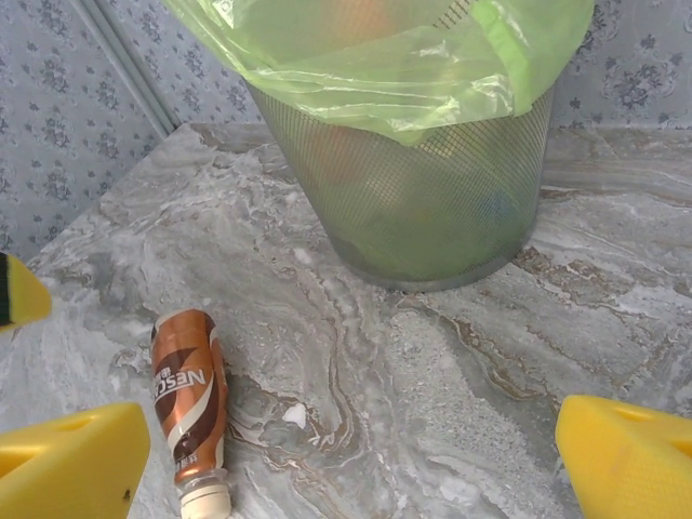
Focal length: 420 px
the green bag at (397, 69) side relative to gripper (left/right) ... right
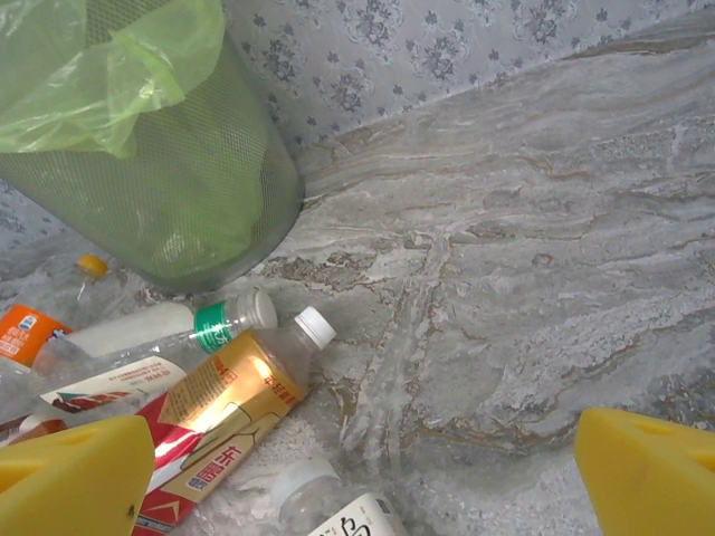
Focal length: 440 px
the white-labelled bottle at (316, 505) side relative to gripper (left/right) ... left
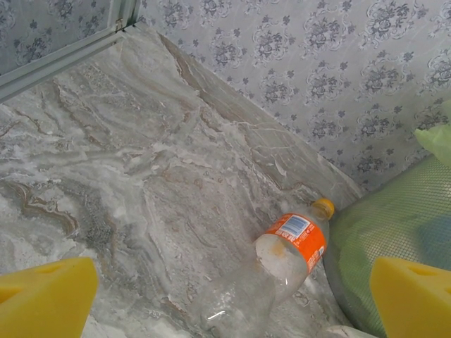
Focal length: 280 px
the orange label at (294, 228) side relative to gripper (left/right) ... right
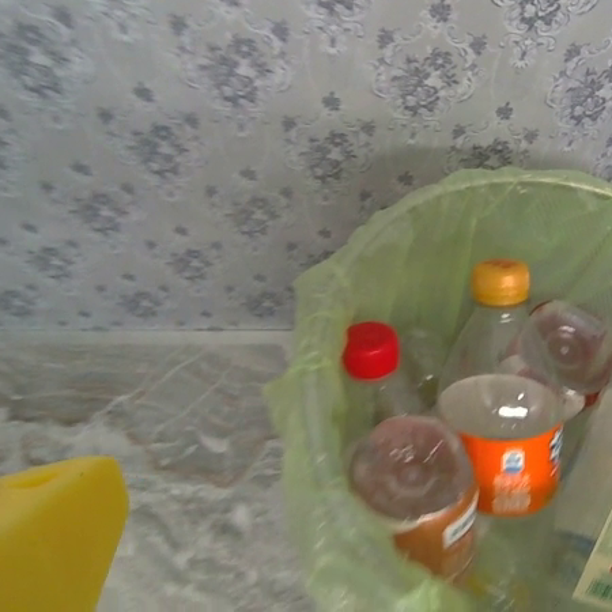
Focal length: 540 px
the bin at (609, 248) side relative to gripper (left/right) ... right
